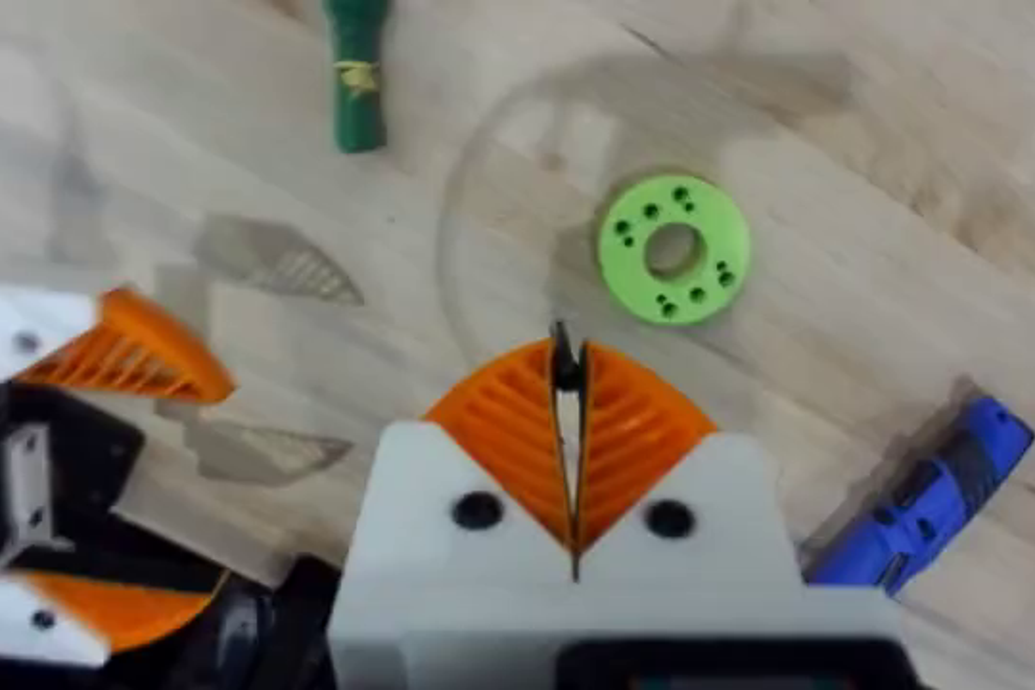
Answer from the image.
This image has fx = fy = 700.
The estimated width of the green disc is 8.9 centimetres.
The distance between the lens and the green disc is 40.4 centimetres.
